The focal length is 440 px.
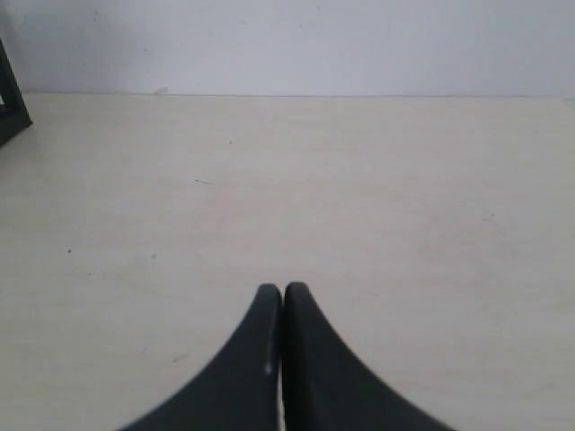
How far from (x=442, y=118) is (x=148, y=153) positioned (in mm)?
389

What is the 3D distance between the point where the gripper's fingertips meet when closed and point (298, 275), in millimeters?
252

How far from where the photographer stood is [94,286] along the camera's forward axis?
362mm

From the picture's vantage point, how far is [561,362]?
0.985 feet

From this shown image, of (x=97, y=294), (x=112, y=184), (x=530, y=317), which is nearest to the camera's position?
(x=530, y=317)

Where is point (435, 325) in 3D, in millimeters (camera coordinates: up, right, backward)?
(-94, 109, -327)

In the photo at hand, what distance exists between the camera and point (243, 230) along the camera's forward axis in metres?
0.418

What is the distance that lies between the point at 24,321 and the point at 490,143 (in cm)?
52.0

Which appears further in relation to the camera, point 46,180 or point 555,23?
point 555,23

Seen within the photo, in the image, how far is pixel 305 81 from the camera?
0.660 meters

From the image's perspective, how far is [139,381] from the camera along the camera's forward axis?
0.963 feet

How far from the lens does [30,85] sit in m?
0.692

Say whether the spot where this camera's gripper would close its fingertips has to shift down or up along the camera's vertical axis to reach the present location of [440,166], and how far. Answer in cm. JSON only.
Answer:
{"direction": "up", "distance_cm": 6.7}

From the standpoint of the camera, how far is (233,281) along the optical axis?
14.36 inches

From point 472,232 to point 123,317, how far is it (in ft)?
1.016

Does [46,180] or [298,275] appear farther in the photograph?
[46,180]

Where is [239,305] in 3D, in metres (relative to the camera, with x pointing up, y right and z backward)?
(-0.084, -0.036, -0.344)

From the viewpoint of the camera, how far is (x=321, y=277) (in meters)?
0.367

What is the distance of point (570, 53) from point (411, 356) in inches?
20.92

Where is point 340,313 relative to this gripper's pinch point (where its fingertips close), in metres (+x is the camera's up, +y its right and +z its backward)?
(-0.056, 0.041, -0.216)

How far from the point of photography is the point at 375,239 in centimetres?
40.6

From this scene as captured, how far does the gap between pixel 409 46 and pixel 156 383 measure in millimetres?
534

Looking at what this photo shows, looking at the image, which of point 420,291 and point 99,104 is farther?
point 99,104

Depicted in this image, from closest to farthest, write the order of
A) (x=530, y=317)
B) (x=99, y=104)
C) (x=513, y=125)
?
(x=530, y=317), (x=513, y=125), (x=99, y=104)

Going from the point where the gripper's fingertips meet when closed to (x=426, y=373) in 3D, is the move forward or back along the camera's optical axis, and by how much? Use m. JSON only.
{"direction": "forward", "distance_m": 0.175}

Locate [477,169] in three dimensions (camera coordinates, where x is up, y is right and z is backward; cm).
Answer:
(3.2, 21.4, -50.0)

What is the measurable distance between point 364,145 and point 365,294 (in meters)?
0.247
